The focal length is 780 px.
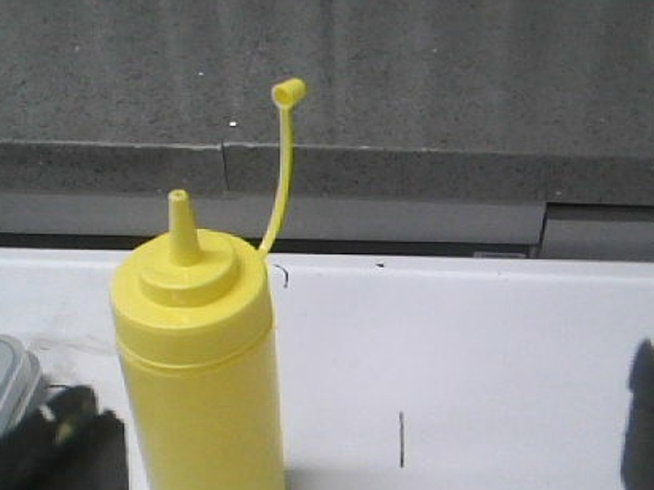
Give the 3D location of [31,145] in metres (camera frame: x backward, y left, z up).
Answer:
(-0.533, 0.198, 0.067)

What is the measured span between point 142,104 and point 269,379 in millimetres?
313

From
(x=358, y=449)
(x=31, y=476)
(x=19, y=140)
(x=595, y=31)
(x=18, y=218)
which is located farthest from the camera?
(x=595, y=31)

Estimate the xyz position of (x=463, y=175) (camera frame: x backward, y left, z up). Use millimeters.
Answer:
(-522, -92, 46)

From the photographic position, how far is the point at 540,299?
21.05 inches

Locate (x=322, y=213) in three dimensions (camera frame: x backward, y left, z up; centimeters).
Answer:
(-56.5, 0.3, 2.2)

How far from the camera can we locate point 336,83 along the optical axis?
59.4cm

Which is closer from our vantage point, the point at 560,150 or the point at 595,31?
the point at 560,150

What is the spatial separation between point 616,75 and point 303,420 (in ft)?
1.183

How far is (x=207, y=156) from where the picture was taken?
1.737 ft

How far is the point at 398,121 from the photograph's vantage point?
21.43 inches

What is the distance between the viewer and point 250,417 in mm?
322

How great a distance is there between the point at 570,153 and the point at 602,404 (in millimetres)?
161

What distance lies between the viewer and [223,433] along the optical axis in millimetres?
317

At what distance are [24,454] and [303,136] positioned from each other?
459 mm

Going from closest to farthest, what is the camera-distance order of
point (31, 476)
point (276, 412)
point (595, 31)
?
point (31, 476)
point (276, 412)
point (595, 31)

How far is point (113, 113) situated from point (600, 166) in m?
0.338

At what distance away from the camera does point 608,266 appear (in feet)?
1.834

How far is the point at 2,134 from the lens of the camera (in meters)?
0.541

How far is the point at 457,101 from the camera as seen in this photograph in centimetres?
56.7

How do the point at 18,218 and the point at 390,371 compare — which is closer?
the point at 390,371

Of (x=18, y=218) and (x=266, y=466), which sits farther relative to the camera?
(x=18, y=218)

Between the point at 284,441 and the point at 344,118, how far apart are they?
228mm
